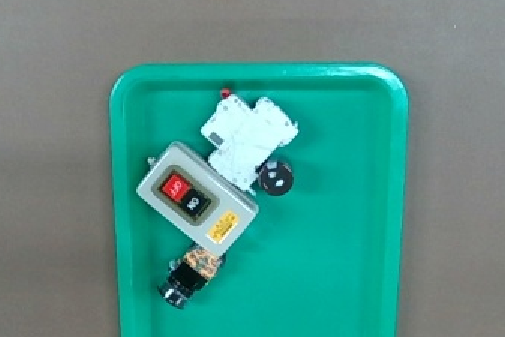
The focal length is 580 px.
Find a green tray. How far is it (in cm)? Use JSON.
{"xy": [291, 327], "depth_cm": 58.2}
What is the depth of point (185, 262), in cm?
54.8
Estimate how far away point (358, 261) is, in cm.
56.2
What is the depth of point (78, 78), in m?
0.544
